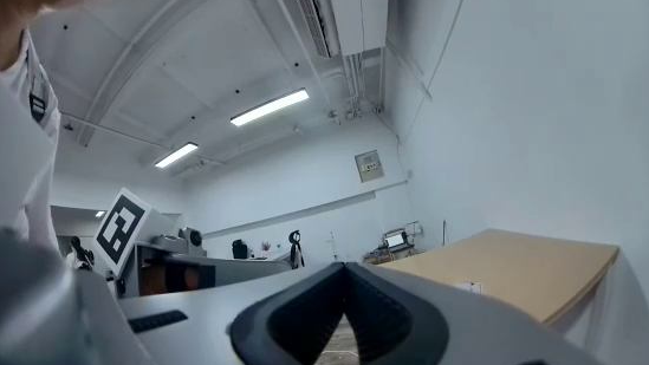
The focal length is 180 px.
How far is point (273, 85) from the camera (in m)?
2.602
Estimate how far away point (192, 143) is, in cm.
246.5
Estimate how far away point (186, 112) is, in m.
2.461
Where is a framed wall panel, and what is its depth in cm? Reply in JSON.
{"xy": [369, 164], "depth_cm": 345.6}
